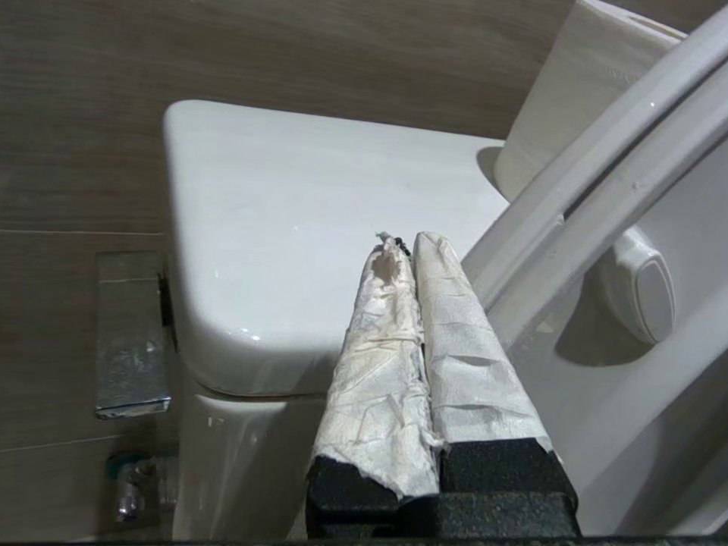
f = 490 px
1. How far back from the lens is the spot at (95,470)?
I'd estimate 63.4 cm.
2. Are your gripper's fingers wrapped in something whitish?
Yes, both fingers have a whitish wrapping.
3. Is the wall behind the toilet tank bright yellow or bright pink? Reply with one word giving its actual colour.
Brown
4. Which is closer: the spot at (51,224), the spot at (669,346)?
The nearer one is the spot at (669,346).
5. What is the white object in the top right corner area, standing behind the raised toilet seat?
A roll of paper
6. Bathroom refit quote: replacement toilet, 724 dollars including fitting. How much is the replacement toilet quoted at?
724 dollars
7. Guess how far the cistern located at (302,227) is from the lens.
It's about 19.9 cm away.
